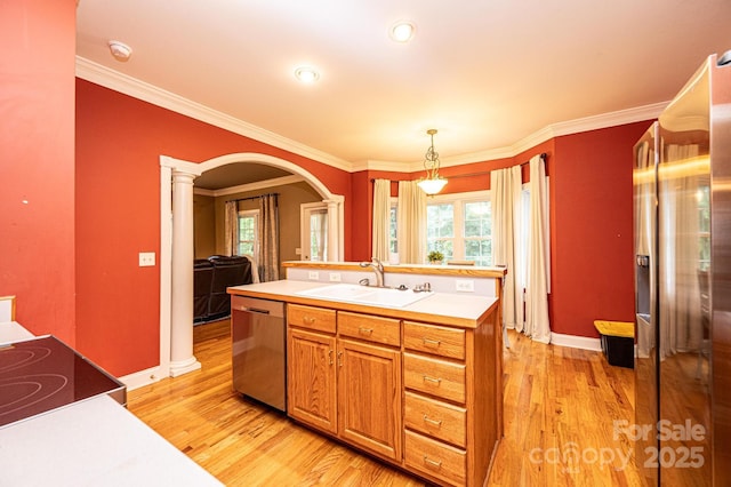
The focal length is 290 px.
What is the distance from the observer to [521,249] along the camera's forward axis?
400 cm

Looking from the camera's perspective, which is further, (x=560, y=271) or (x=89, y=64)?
(x=560, y=271)

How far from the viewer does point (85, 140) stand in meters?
2.26

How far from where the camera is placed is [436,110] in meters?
3.11

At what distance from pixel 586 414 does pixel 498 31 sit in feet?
8.90

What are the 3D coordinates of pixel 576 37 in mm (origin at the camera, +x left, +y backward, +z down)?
(-1435, -1993, -1404)

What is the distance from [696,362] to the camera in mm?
945

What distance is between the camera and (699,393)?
36.4 inches

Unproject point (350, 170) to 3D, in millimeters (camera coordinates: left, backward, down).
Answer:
(274, -5195, -1287)

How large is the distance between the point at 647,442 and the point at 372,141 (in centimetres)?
375

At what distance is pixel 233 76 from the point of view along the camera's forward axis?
7.97 feet

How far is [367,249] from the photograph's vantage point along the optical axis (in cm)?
508

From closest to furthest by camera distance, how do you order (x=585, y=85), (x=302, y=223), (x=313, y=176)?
(x=585, y=85), (x=313, y=176), (x=302, y=223)

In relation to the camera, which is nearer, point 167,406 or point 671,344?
point 671,344

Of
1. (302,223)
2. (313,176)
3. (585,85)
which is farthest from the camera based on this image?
(302,223)

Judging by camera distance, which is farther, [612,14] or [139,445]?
[612,14]

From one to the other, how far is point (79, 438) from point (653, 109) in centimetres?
460

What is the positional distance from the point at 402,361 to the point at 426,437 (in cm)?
36

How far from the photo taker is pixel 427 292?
1.92m

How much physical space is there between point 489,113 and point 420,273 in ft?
7.33

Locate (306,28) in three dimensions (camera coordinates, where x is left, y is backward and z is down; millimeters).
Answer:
(380, -1891, -1391)

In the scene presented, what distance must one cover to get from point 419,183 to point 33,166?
3.29 m

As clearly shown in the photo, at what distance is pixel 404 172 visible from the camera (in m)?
5.22
